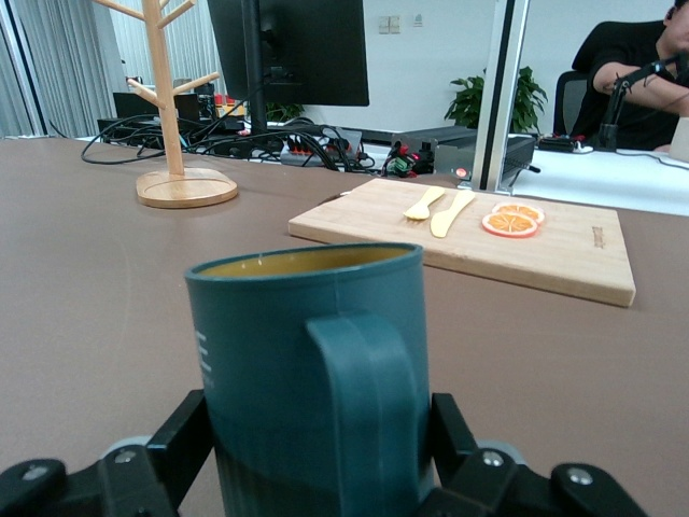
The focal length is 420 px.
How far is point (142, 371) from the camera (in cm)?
25.1
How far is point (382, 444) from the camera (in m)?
0.097
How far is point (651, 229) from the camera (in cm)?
50.0
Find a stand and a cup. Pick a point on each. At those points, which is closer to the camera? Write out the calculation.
Stand: pixel (178, 187), depth ≈ 60.8 cm
Cup: pixel (312, 333), depth ≈ 9.6 cm
Comparison: 9.6 < 60.8
Closer: cup
